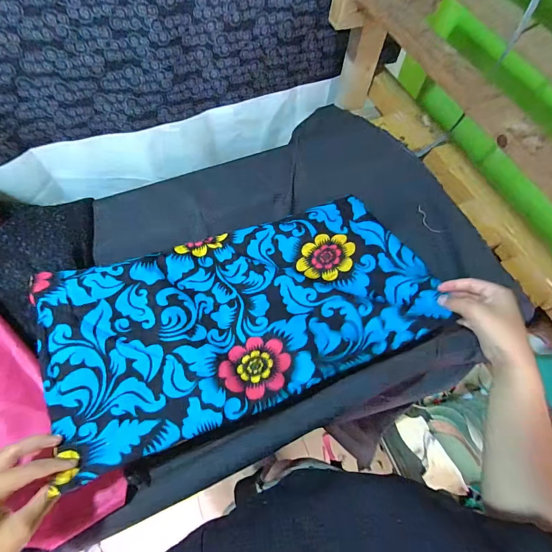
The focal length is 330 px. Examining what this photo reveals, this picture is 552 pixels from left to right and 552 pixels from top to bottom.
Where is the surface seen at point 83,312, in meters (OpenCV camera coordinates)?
(-0.235, 0.044, 0.394)

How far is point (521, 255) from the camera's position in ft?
1.795

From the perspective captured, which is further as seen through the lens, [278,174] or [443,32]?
[443,32]

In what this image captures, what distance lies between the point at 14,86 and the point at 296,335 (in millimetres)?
624

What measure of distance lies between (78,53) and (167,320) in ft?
1.549

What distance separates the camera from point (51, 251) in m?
0.476

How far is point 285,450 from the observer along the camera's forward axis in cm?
121.7

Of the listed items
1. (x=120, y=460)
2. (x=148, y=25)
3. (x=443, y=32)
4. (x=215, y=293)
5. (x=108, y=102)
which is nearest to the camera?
(x=120, y=460)

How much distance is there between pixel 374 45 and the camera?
641 mm

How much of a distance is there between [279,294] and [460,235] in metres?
0.309

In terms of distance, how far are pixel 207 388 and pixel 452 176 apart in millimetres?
556

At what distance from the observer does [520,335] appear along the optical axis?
401 mm

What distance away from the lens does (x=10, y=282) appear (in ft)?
1.458

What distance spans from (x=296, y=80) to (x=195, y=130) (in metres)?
0.251

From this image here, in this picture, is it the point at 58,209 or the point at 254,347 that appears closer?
the point at 254,347

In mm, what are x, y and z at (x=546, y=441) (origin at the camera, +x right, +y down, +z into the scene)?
(279, 171, 369)

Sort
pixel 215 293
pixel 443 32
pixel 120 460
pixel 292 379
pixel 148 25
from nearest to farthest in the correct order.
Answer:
pixel 120 460 → pixel 292 379 → pixel 215 293 → pixel 148 25 → pixel 443 32

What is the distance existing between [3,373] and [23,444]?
12.0 centimetres

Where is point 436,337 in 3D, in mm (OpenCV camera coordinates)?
(215, 82, 467)

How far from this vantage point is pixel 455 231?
1.796ft

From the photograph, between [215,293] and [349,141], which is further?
[349,141]

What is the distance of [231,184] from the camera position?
0.594m

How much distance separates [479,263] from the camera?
526 millimetres
